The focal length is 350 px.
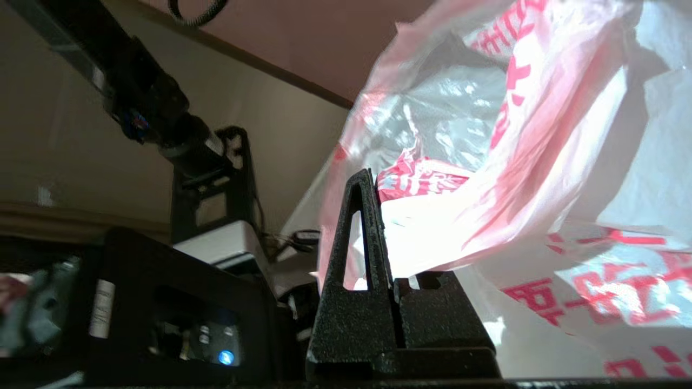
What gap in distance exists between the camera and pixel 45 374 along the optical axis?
0.21 m

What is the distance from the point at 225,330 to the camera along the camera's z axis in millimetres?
408

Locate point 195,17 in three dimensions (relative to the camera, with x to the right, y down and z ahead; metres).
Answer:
(-0.255, -0.303, 0.582)

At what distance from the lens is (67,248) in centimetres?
25.3

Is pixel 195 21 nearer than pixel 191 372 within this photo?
No

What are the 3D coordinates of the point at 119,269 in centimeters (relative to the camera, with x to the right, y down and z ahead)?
(-17.8, 5.8, 26.9)

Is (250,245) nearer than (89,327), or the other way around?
(89,327)

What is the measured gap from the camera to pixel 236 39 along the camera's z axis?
2.056 feet

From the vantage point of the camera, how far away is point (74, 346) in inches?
8.78

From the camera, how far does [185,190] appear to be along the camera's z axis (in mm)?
602

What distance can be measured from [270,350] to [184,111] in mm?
369

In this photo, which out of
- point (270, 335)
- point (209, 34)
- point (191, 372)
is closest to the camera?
point (191, 372)

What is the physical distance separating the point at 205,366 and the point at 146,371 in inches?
2.85

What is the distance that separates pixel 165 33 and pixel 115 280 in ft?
1.67

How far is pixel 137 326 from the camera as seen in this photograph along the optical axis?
270mm

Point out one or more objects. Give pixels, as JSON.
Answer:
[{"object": "hem", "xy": [416, 181]}]

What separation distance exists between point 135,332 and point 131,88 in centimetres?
32.2

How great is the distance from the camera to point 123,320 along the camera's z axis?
10.22 inches
